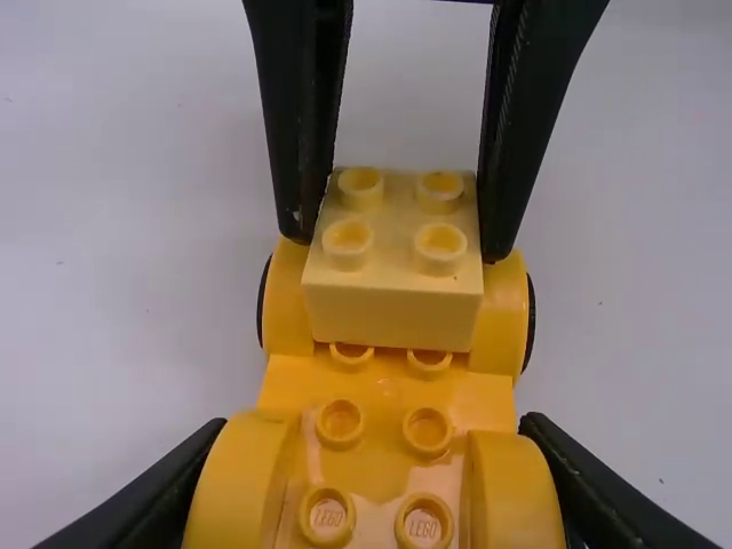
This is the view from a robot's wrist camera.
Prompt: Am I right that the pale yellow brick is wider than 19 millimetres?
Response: yes

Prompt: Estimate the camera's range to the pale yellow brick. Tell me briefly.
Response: Close to 86 millimetres.

